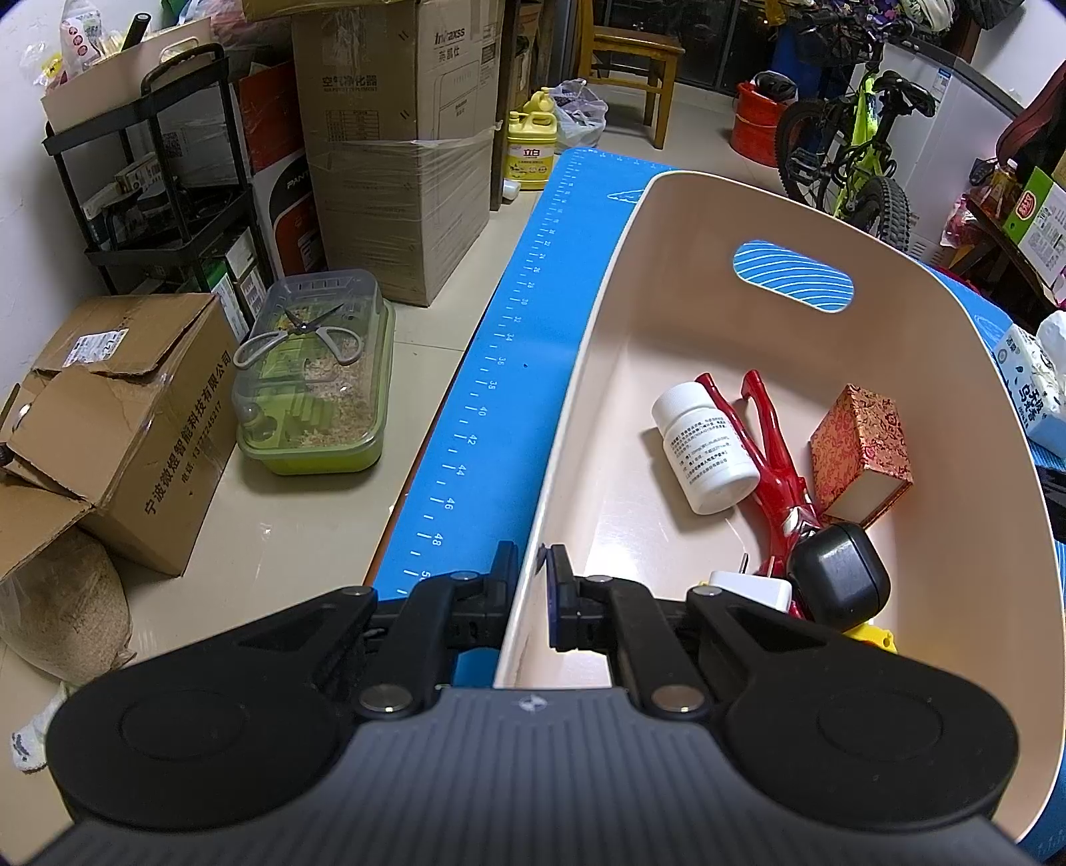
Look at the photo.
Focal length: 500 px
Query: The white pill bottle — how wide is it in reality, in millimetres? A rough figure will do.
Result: approximately 35 millimetres
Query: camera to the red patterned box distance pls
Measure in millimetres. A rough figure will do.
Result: approximately 207 millimetres
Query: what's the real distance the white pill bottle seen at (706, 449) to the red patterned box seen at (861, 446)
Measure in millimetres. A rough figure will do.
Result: approximately 82 millimetres
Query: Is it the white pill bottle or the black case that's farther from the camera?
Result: the white pill bottle
